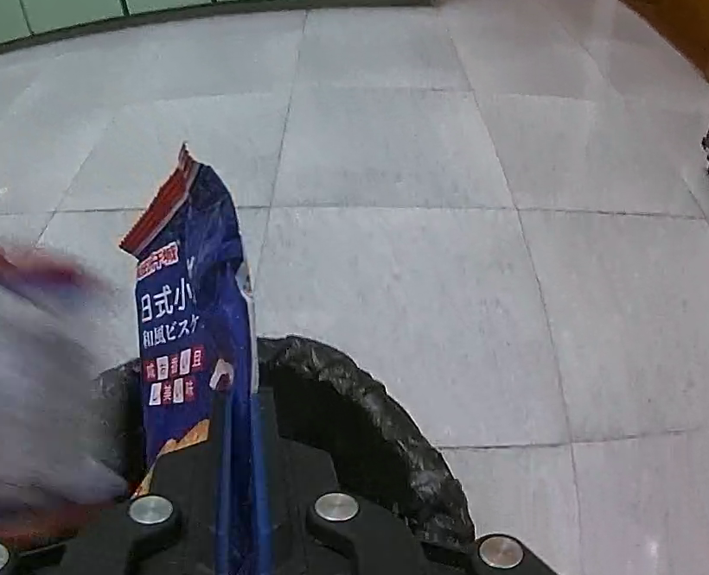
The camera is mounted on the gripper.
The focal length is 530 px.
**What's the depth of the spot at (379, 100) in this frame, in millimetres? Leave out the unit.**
1297

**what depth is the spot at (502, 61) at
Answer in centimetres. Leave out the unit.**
146.8

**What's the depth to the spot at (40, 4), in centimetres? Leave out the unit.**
166.4

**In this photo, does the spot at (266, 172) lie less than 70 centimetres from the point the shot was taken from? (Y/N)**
N

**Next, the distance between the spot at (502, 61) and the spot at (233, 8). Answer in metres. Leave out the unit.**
1.019

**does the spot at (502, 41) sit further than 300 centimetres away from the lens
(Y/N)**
N

